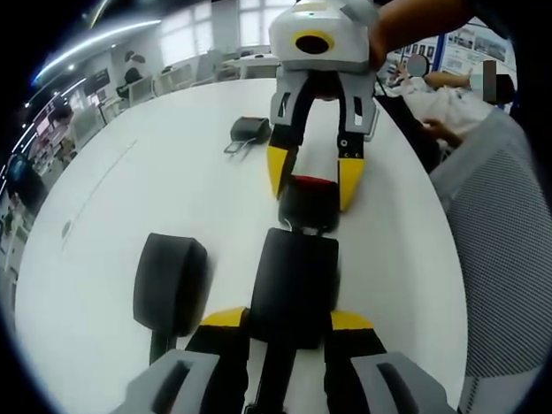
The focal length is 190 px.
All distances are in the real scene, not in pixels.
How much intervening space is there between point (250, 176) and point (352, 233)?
0.124m

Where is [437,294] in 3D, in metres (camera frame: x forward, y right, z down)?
(0.110, 0.147, 0.075)

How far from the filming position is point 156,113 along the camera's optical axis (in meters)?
0.446

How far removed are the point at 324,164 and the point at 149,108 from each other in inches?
28.10

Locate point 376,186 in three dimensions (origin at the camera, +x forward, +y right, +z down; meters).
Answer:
(0.197, 0.117, -0.026)

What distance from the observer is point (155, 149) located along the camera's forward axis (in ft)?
0.923

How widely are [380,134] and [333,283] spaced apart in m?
0.301

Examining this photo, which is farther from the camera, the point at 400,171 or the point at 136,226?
the point at 400,171

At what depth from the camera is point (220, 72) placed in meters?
2.086

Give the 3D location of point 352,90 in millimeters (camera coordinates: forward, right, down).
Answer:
(131, 64, -103)

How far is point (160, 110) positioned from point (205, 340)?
649 mm

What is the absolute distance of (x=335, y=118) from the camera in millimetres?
319

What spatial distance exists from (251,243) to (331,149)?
0.174 metres

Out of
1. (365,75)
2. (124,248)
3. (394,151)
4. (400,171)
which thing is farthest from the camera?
(394,151)

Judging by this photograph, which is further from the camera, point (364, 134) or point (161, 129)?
point (161, 129)

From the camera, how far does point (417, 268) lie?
130mm

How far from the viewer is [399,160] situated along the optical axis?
0.236m

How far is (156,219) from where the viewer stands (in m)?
0.175

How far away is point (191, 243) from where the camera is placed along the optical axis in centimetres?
12.2

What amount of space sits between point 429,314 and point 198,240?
8.55 inches

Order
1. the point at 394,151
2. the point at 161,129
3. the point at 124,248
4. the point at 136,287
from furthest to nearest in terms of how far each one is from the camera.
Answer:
the point at 161,129
the point at 394,151
the point at 124,248
the point at 136,287

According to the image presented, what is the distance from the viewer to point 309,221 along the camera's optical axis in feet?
0.493

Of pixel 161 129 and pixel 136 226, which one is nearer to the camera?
pixel 136 226
